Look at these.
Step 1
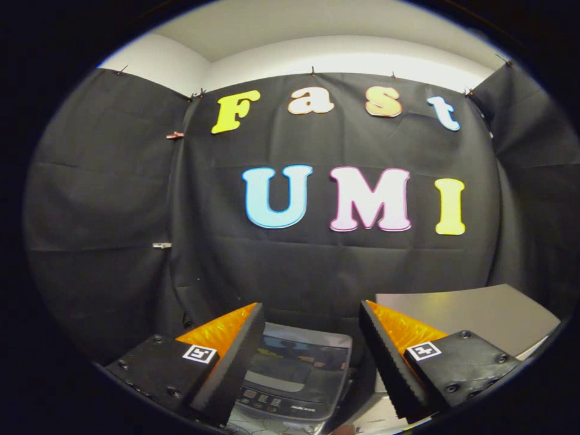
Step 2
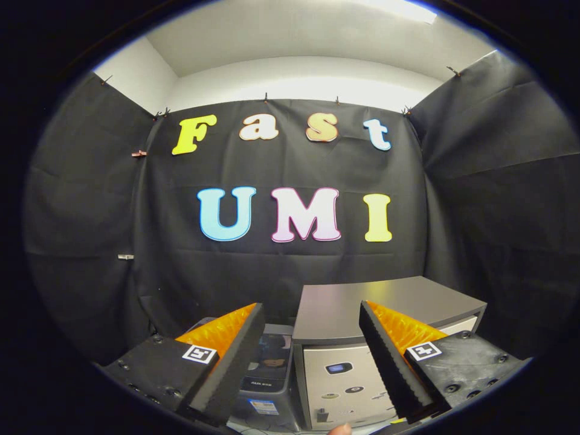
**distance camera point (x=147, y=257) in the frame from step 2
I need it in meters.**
approx. 0.937m

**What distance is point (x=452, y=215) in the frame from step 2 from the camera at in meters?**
approx. 0.781m

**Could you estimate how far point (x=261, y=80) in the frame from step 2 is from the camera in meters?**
approx. 1.226m

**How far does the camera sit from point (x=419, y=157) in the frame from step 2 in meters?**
approx. 1.013m

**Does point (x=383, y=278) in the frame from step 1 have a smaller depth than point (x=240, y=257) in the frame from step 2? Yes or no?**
yes

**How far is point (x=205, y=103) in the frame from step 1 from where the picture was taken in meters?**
approx. 1.071m

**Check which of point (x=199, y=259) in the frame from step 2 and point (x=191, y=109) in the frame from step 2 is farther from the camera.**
point (x=191, y=109) in the frame from step 2

